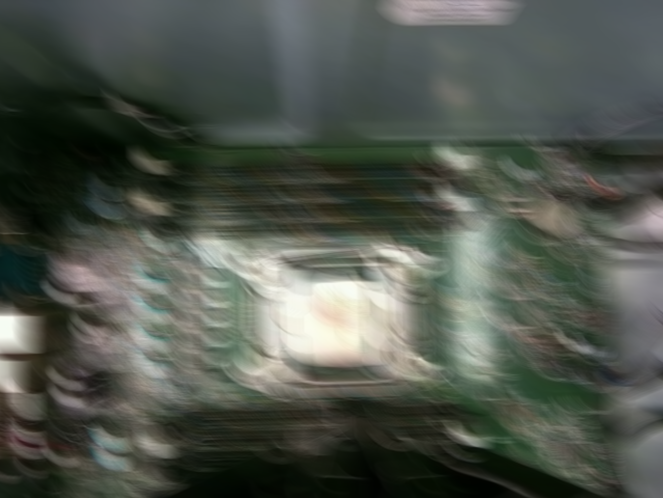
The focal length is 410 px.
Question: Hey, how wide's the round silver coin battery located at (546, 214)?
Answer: ~2.3 cm.

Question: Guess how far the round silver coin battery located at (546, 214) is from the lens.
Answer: ~21.0 cm.

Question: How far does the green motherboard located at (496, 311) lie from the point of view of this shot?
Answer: ~21.4 cm.

